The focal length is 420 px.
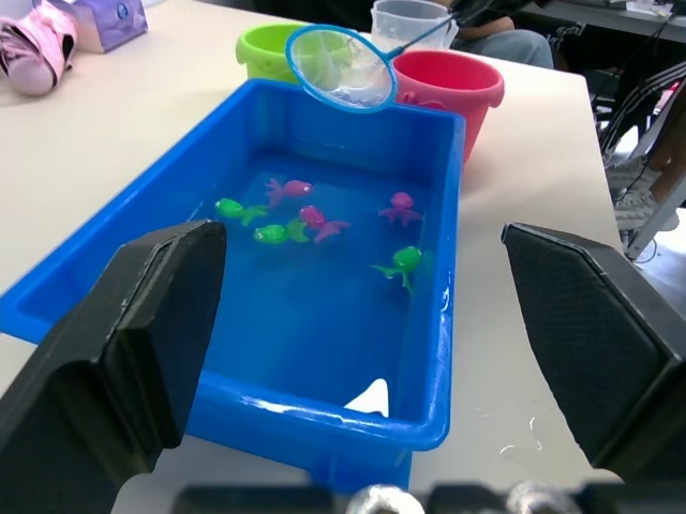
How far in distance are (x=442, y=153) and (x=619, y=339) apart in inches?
11.11

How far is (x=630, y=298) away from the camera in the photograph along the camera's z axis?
0.06 meters

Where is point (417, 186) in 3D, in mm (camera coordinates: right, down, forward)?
(64, -61, 359)

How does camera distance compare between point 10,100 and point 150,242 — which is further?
point 10,100

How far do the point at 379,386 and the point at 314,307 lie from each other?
6.4 centimetres

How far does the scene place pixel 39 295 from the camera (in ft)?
0.59

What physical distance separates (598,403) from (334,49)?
30.3 cm

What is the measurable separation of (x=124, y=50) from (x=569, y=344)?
716 mm

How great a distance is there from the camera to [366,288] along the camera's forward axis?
0.27 m

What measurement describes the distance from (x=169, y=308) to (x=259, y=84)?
32.1cm

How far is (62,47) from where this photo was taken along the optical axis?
493 millimetres

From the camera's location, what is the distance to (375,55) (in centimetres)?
31.2

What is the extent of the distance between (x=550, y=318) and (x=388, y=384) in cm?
15.5

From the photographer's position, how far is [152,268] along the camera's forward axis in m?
0.07

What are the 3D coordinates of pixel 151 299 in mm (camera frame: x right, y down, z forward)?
(-28, 6, 61)

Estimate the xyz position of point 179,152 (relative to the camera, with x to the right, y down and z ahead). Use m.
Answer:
(-0.105, -0.068, 0.269)

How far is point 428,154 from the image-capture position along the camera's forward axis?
0.34 metres

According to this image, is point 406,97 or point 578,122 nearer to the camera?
point 406,97

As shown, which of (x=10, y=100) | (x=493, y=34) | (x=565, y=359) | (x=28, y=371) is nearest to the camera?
(x=28, y=371)

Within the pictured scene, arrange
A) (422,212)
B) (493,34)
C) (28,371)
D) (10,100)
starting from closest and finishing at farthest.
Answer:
(28,371) < (422,212) < (10,100) < (493,34)

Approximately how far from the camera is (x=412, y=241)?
0.31m

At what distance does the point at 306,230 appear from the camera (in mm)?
309
